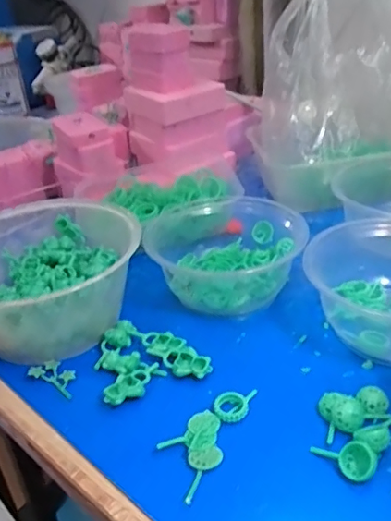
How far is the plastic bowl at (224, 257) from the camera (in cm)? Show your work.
Edge pixels: (142, 241), (308, 241)
Actual size ≈ 15.1 cm
Size in the image = 308 − 142 = 166 px
Focal length ≈ 530 px
Distance from the camera = focal length × actual size ÷ size in the image = 530 × 15.1 ÷ 166 = 48.2 cm
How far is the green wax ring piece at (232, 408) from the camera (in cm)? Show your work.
Edge pixels: (212, 410), (257, 390)
Actual size ≈ 3.2 cm
Size in the image = √((257 − 212)² + (410 − 390)²) = 49 px
Distance from the camera = focal length × actual size ÷ size in the image = 530 × 3.2 ÷ 49 = 34.6 cm
